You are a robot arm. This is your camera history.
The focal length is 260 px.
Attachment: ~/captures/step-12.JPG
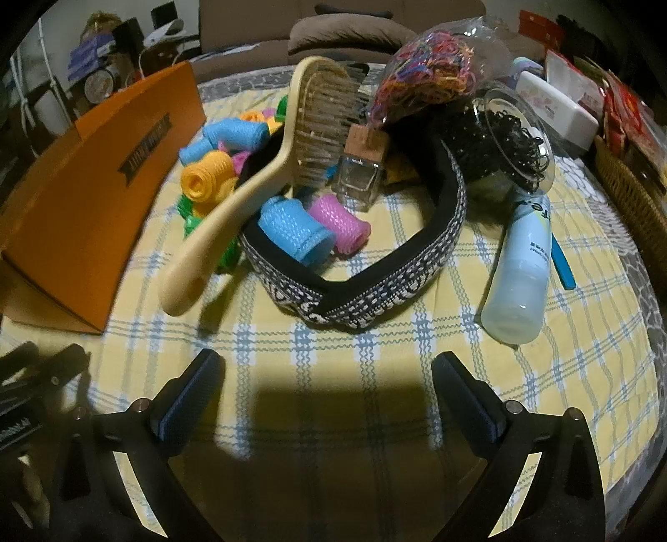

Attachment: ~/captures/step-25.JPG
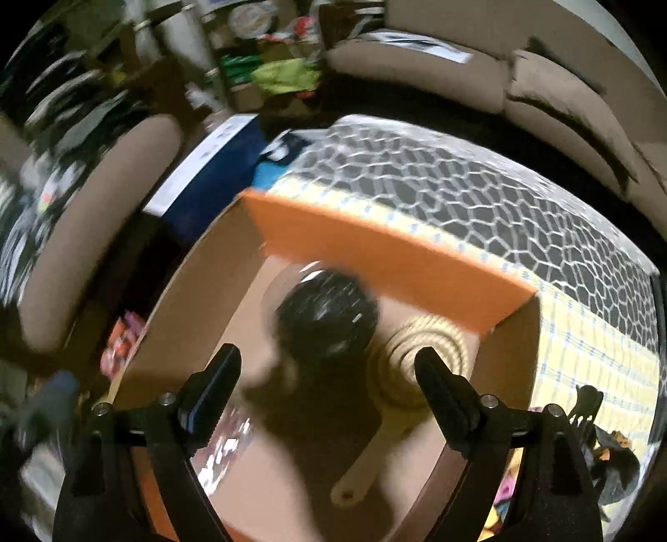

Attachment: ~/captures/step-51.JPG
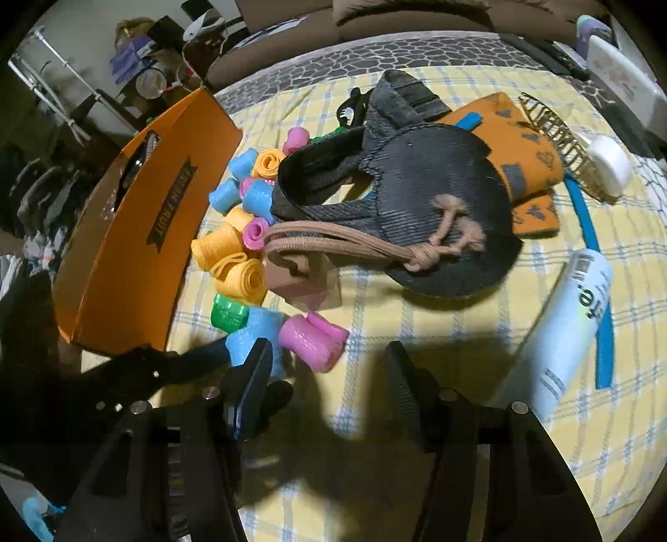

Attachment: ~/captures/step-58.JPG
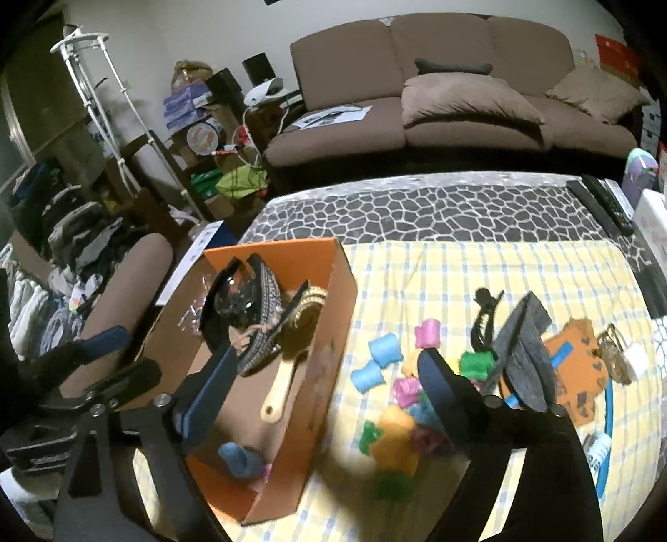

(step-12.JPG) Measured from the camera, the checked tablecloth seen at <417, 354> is 11.1 cm away.
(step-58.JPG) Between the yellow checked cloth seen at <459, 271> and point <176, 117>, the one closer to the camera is the yellow checked cloth seen at <459, 271>.
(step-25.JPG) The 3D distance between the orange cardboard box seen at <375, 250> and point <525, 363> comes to 12.9 cm.
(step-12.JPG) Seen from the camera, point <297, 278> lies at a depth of 10.4 cm.
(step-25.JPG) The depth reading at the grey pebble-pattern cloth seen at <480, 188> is 28.3 cm.
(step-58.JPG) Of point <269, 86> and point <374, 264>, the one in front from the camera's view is point <374, 264>.
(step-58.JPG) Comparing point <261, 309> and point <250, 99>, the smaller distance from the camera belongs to point <261, 309>.
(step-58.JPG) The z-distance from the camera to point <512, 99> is 53.5 cm.
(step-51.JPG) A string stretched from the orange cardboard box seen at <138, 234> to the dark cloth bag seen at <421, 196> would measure 20.1 cm.
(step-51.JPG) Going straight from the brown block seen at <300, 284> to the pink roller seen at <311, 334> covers 3.2 cm.
